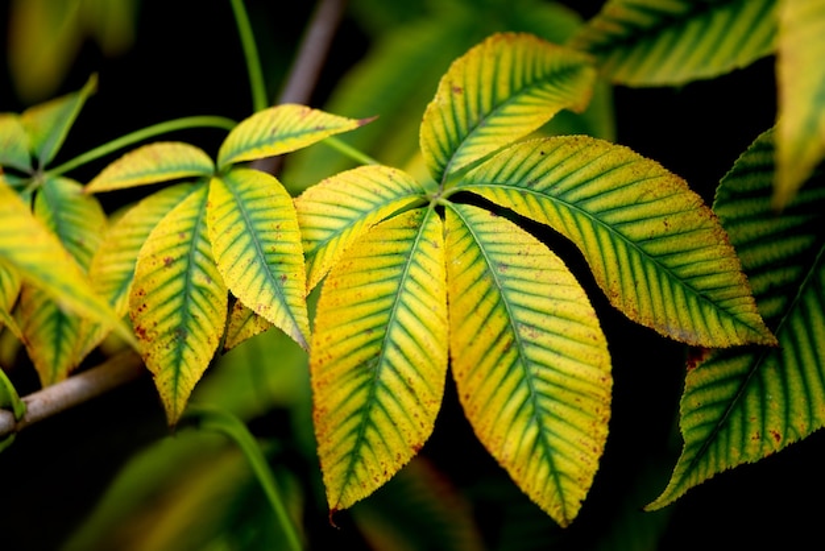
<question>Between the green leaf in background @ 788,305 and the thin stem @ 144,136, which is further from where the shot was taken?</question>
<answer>thin stem</answer>
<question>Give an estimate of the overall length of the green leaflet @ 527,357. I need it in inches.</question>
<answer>3.7</answer>
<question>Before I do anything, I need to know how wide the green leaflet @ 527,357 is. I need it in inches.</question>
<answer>1.8</answer>
